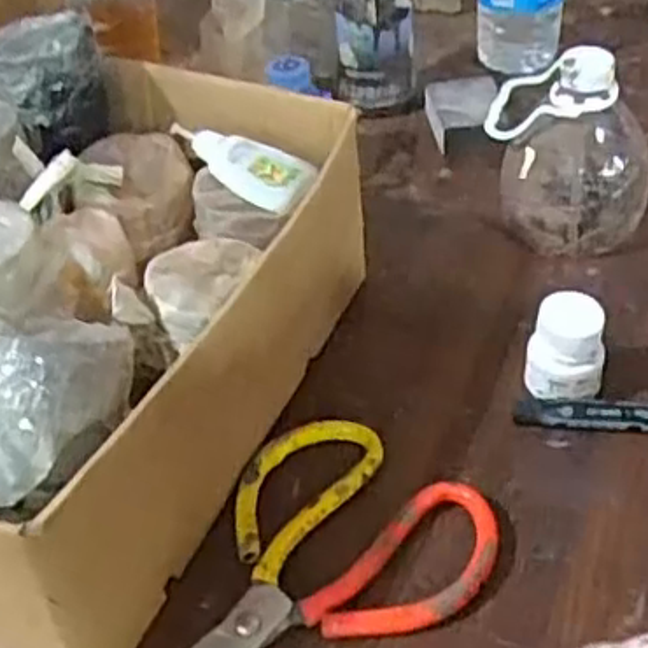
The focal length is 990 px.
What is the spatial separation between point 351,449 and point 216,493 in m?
0.082

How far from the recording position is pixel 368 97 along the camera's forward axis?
76.2 centimetres

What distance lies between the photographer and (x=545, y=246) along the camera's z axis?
632 millimetres

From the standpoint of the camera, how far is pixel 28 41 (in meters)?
0.564

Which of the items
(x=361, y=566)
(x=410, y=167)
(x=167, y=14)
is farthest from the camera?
(x=167, y=14)

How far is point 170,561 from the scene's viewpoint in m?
0.464

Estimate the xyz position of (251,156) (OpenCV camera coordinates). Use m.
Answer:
(-0.041, -0.094, 0.552)

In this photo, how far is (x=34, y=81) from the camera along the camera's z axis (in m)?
0.554

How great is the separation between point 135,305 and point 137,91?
174mm

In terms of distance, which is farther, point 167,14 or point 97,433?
point 167,14

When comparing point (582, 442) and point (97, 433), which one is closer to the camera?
point (97, 433)

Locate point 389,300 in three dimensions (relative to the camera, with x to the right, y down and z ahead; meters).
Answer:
(0.041, -0.015, 0.620)

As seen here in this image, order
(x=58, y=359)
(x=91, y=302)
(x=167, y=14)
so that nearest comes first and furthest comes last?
(x=58, y=359) < (x=91, y=302) < (x=167, y=14)

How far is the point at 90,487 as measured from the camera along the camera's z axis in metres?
0.378

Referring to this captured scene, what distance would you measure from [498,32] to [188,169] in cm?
33.8

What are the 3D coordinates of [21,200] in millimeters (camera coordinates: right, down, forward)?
(-171, -70, 550)

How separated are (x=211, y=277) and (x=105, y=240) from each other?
0.227 ft

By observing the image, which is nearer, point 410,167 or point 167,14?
point 410,167

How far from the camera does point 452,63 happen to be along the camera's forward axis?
828mm

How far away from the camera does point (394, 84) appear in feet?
2.481

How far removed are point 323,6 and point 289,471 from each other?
0.557 meters

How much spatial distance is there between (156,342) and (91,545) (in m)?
0.136

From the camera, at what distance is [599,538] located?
49.0cm
